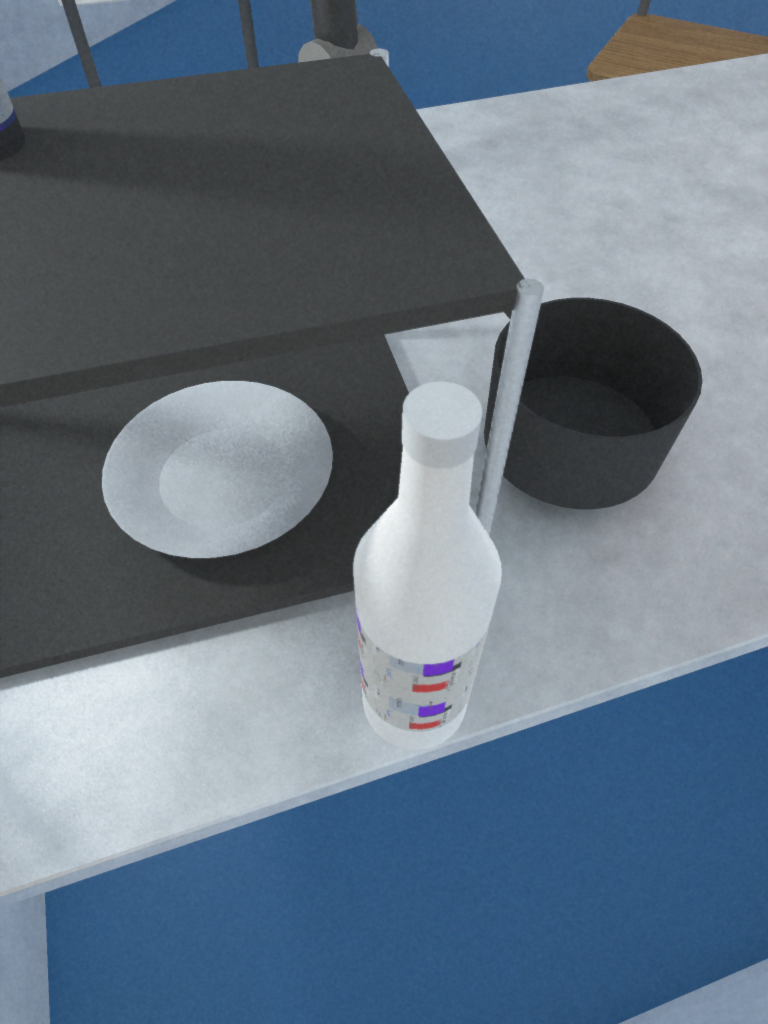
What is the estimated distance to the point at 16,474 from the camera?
611 millimetres

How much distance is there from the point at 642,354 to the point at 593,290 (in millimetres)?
178

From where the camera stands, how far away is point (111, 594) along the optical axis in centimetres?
54.2

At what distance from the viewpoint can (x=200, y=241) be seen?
0.378 metres

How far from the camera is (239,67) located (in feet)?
9.080

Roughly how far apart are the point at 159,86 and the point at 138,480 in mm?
297

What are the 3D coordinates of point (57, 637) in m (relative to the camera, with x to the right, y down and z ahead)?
(-0.246, 0.094, 0.521)

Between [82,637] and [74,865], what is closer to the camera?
[74,865]

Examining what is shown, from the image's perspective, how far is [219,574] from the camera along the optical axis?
552 mm

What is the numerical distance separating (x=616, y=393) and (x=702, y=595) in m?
0.224

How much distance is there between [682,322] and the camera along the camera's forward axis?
0.749m

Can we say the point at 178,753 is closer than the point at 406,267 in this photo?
No

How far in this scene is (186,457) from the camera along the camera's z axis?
61.7cm

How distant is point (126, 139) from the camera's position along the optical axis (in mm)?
443

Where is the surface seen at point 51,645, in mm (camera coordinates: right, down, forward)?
(-248, 100, 517)

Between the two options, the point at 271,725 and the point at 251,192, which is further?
the point at 271,725

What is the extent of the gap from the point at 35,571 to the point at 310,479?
23.2 cm
